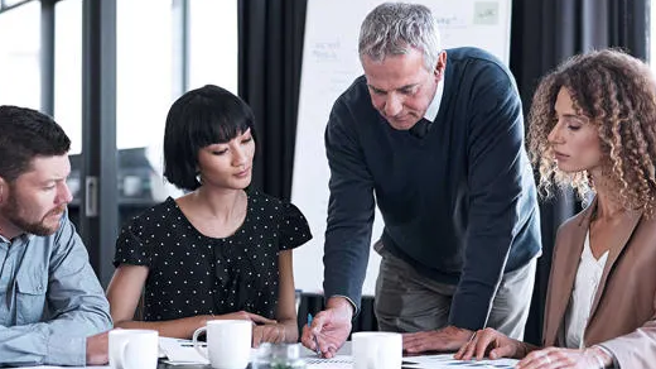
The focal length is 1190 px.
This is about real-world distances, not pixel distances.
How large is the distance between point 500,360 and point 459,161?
68 centimetres

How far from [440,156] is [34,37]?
5388 millimetres

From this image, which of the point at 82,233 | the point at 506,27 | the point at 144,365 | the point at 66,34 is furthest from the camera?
the point at 66,34

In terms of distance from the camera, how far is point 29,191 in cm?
220

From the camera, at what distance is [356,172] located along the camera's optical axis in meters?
2.62

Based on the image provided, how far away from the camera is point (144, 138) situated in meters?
5.29

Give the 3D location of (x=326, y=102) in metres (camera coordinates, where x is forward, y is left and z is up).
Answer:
(4.16, 0.01, 0.28)

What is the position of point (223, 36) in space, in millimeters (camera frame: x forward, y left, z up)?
(4888, 427, 609)

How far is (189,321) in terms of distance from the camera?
242 centimetres

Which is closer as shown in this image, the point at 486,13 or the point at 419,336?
the point at 419,336

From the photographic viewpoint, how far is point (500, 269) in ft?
7.83

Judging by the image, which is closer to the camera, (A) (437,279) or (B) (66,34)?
(A) (437,279)

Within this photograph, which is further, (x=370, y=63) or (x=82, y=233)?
(x=82, y=233)

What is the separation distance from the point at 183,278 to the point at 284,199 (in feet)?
6.13

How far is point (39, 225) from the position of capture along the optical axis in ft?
7.22

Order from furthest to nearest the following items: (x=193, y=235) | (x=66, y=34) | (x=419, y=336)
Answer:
1. (x=66, y=34)
2. (x=193, y=235)
3. (x=419, y=336)

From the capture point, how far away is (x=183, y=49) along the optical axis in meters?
5.27

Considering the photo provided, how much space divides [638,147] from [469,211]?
0.52 meters

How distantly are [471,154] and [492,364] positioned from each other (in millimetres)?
707

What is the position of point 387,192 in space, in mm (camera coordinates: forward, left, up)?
(2644, -133, -18)

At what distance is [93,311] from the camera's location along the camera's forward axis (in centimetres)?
221

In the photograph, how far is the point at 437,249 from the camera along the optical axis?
106 inches

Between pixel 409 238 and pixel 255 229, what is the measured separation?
1.17 feet
